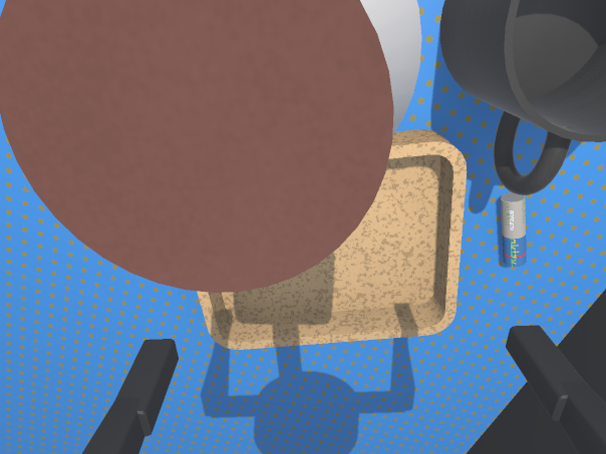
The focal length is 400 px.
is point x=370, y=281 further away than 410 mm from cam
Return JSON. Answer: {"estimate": false}
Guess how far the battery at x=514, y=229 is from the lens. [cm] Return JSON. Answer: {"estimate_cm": 25.5}
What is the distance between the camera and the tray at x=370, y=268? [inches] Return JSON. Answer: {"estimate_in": 11.1}
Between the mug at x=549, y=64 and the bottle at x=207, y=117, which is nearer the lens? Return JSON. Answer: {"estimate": "bottle"}
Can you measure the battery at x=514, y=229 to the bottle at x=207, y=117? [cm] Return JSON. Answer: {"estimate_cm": 26.7}
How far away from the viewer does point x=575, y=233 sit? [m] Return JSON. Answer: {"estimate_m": 0.271}
